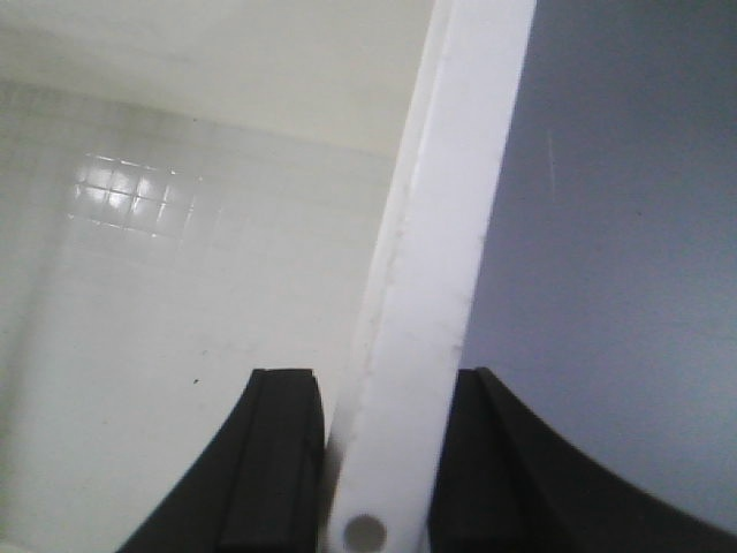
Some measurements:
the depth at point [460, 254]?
~85 mm

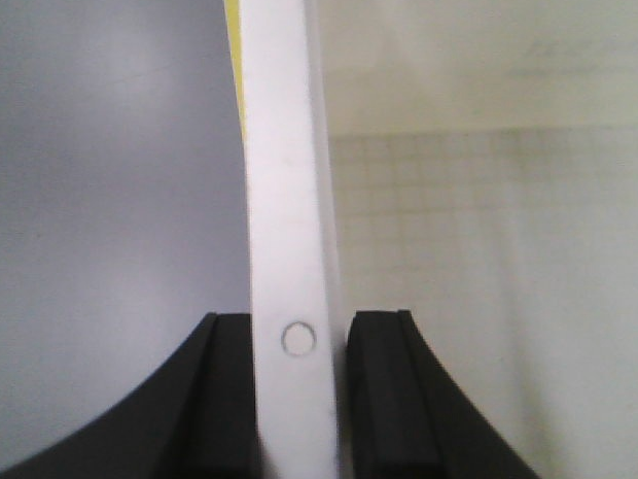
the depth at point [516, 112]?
~321 mm

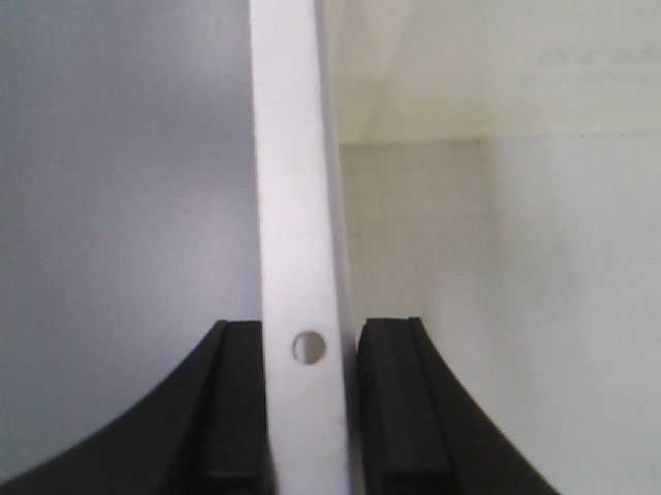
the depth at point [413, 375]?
~91 mm

